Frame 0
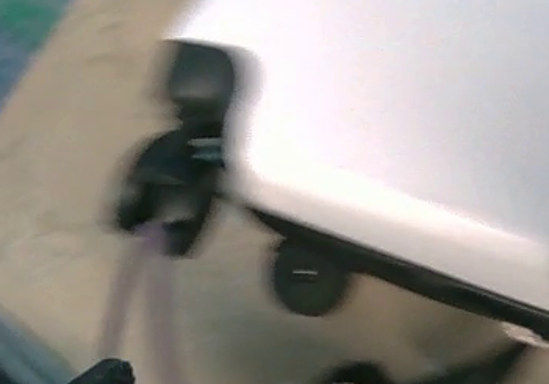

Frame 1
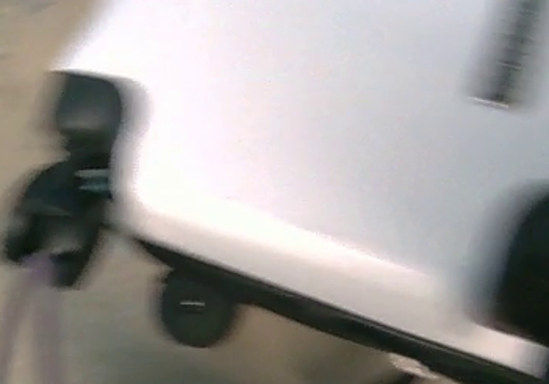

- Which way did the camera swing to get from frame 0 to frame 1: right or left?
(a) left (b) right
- b
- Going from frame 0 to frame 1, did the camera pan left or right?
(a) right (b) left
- a
